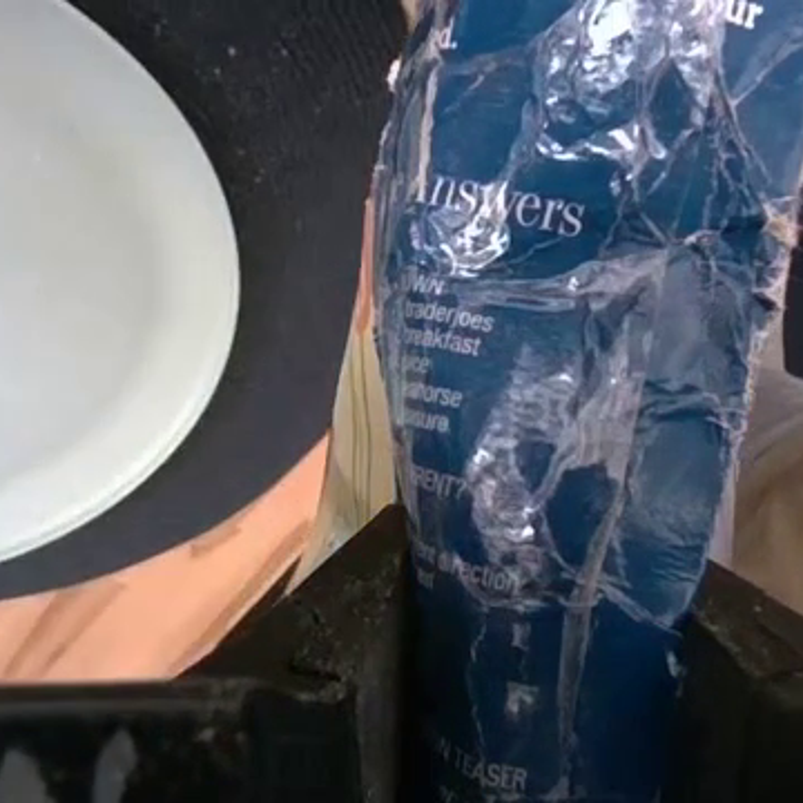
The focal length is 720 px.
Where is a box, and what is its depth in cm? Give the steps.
Pixel: (578, 358)
Edges: (379, 363), (746, 418)
Size in pixels = sqrt((746 - 379)^2 + (418 - 363)^2) = 371 px
Physical size ≈ 3.6 cm
Depth = focal length * physical size / size in pixels = 720 * 3.6 / 371 = 7.0 cm
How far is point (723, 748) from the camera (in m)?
0.067
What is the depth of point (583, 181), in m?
0.066
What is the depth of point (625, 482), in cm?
6.7
